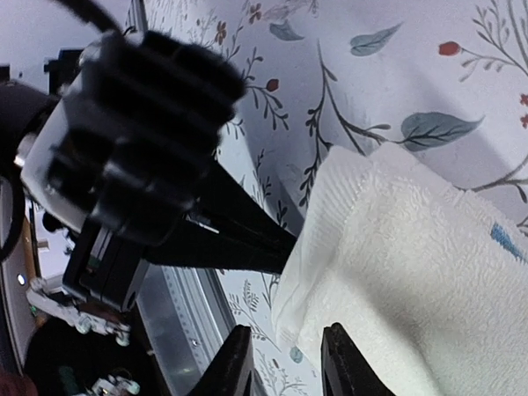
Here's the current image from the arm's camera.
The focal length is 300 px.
Is the towel seen at 446,299 positioned to the left or right of the gripper in this frame?
=> right
wrist view, fingers at the towel seen at 446,299, up or down?
=> up
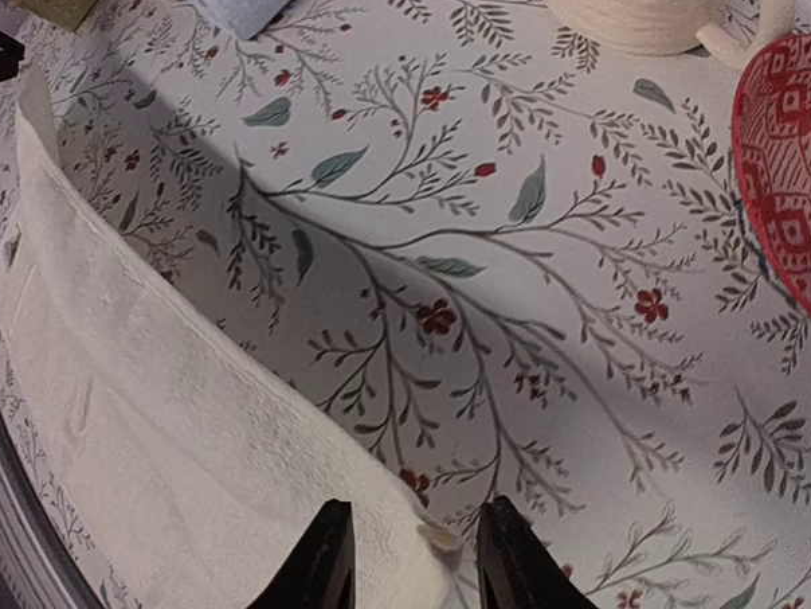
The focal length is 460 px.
Is the cream-white towel seen at 198,467 positioned to the left or right of the gripper in this frame?
=> left
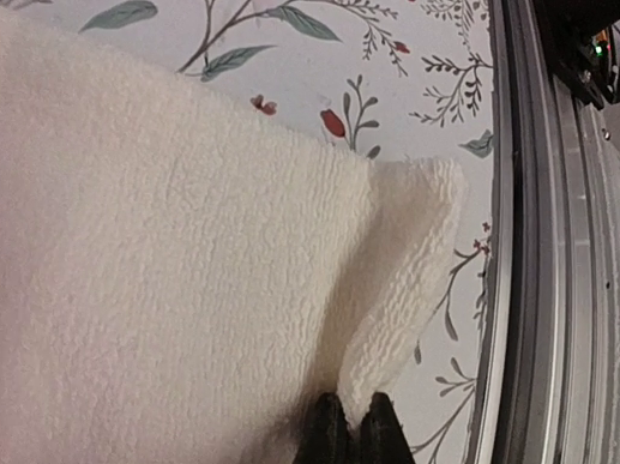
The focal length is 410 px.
Is the towel seen at 192,267 positioned to the left or right of the gripper in this frame?
=> left
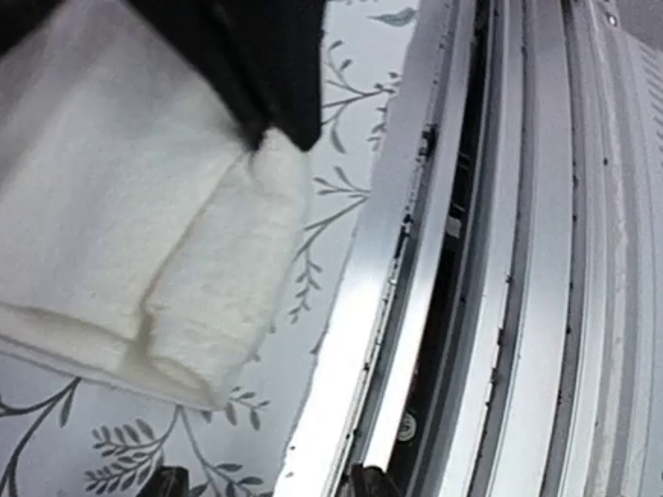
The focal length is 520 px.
Is the towel seen at 75,212 positioned to the left or right of the gripper in this frame?
=> left
